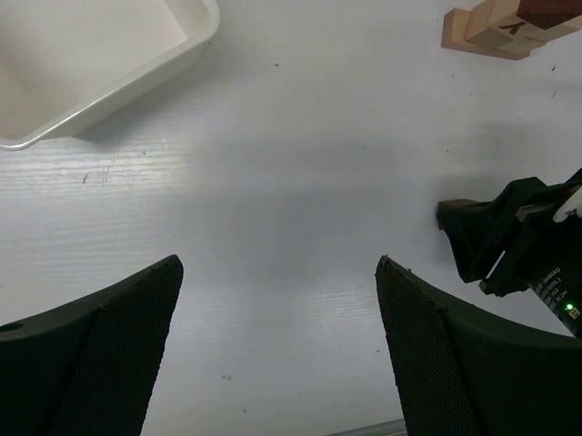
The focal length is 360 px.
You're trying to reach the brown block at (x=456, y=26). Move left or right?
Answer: Right, I think.
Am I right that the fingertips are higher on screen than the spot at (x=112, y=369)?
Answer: Yes.
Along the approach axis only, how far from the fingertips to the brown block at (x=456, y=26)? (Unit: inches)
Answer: About 10.2 in along the axis.
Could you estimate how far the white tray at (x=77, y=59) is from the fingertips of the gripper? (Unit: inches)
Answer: 9.3 in away.
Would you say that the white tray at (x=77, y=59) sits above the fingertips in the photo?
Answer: Yes.
